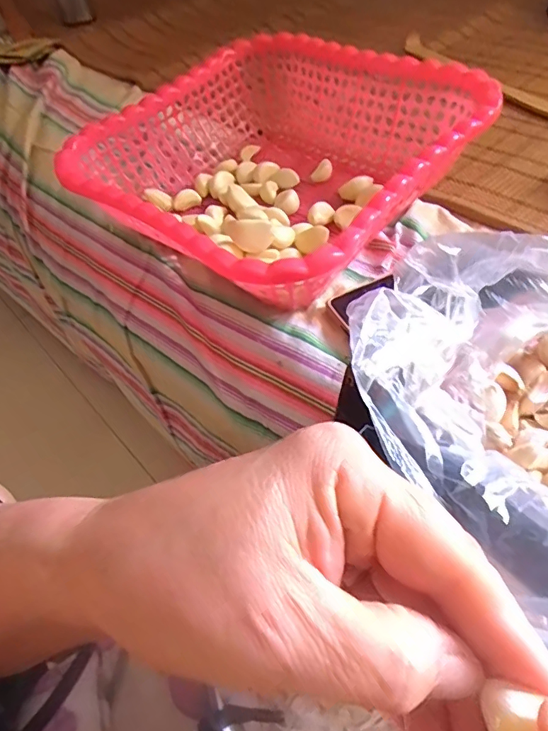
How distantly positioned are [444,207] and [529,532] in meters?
0.351

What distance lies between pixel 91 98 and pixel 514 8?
2.106 ft

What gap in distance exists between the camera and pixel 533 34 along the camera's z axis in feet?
2.312

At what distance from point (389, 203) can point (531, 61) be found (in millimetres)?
502

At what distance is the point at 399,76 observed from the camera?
466mm

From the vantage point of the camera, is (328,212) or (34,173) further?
(34,173)

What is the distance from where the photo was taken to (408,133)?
484 millimetres

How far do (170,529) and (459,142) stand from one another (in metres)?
0.375

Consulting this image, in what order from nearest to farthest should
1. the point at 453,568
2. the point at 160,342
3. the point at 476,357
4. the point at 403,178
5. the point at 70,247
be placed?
the point at 453,568
the point at 476,357
the point at 403,178
the point at 160,342
the point at 70,247

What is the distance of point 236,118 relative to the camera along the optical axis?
21.52 inches

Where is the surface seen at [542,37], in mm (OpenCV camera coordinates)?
(376, -459, 698)

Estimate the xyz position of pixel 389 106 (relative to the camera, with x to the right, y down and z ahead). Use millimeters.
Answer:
(112, -251, 484)

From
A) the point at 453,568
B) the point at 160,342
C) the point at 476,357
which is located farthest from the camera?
the point at 160,342

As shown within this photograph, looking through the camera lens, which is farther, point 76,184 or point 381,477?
point 76,184

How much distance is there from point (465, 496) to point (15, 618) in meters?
0.171

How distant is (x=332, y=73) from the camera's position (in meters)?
0.513

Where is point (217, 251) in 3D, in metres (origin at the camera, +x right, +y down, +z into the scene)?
(-0.038, -0.076, 0.332)

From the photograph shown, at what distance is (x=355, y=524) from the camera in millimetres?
131

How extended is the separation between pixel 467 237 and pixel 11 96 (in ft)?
1.842

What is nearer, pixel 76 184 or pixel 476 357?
pixel 476 357

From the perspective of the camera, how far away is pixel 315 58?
51.6 cm

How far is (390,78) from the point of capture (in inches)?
18.58

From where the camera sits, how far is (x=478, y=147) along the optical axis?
0.522 metres
